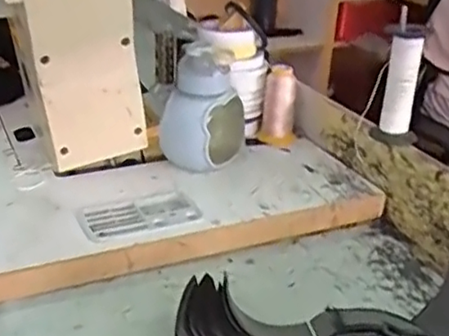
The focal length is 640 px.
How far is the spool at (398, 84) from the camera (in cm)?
81.5
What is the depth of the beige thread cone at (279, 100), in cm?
98.2
